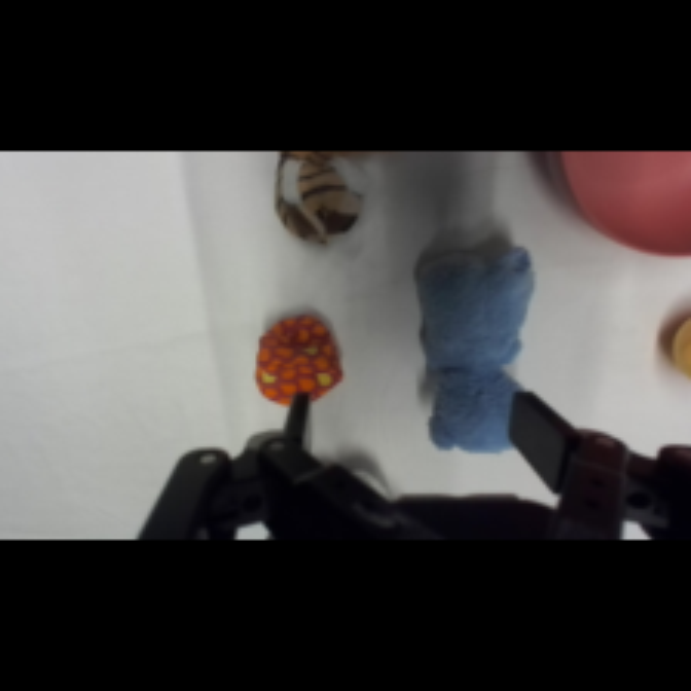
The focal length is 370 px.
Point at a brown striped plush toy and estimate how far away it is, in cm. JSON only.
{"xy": [319, 192], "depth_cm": 23.2}
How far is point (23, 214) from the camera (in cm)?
29.3
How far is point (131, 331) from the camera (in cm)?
32.3
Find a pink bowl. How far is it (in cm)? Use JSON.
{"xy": [633, 192], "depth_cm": 26.6}
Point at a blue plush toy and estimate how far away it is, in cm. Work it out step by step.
Position in the image: (473, 343)
Edge pixels: (424, 345), (519, 345)
Apparent size = 519 - 424 = 95 px
Physical size ≈ 6.7 cm
Distance = focal length · physical size / apparent size = 370 · 6.7 / 95 = 26.1 cm
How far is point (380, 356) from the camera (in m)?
0.322
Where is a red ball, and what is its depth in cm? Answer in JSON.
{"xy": [297, 359], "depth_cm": 28.7}
